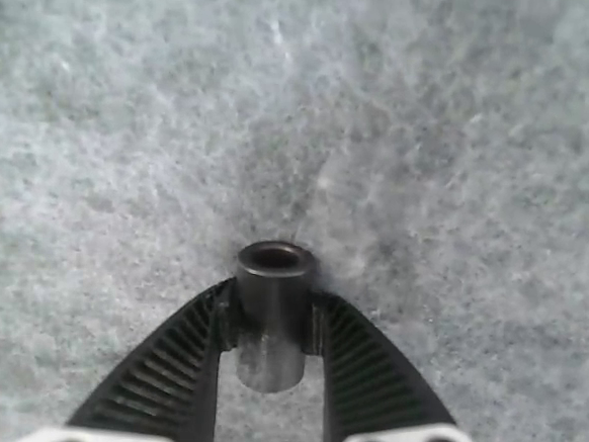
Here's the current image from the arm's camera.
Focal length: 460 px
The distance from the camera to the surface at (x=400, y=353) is 98 millimetres.
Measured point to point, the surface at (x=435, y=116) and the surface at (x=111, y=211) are 84 millimetres apart.
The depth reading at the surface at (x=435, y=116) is 108 millimetres.
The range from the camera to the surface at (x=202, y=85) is 107 millimetres.
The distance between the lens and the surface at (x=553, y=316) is 126 millimetres.
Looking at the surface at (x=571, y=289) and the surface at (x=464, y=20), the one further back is the surface at (x=571, y=289).
